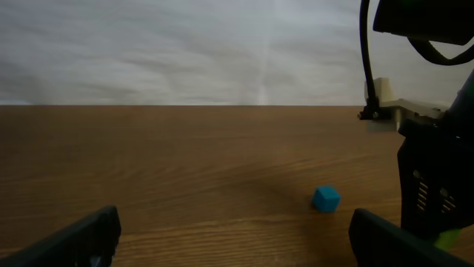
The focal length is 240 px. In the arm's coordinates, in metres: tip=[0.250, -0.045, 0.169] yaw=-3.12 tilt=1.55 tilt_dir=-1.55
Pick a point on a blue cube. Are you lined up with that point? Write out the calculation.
Blue cube: pixel (326, 199)
Going straight down, the gripper lands: below the image
Gap right in the image ≈ 0.138 m
Gap up in the image ≈ 0.198 m
Image right, in the arm's axes = (cos(yaw), sin(yaw)) = (cos(-3.12), sin(-3.12)) = (-1.000, -0.022)
Image up, in the arm's axes = (-sin(yaw), cos(yaw)) = (0.022, -1.000)
Move = gap right × image right + gap up × image up = 0.138 × (-1.000, -0.022) + 0.198 × (0.022, -1.000) = (-0.134, -0.201) m
Goal = tip + move = (0.250, -0.045) + (-0.134, -0.201) = (0.116, -0.246) m
Length of the move = √((-0.134)² + (-0.201)²) = 0.242 m
Lined up (within 0.02 m)? 0.242 ≥ 0.02, so no
